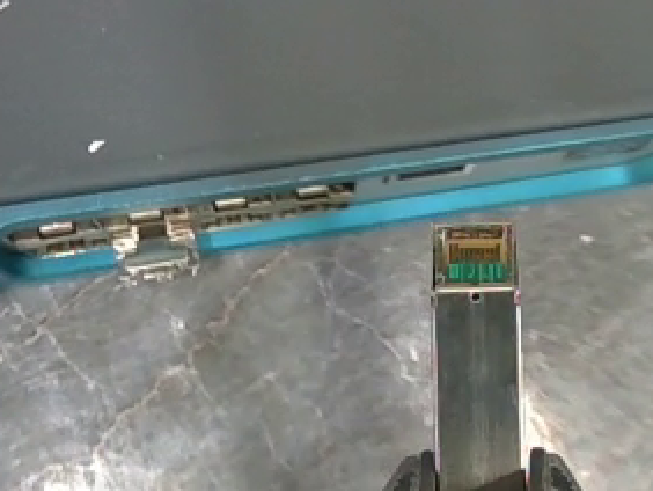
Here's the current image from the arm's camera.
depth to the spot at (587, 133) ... 0.15m
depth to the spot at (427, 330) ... 0.19m
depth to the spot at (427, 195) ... 0.19m
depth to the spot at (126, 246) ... 0.17m
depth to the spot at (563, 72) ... 0.15m
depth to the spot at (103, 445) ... 0.18m
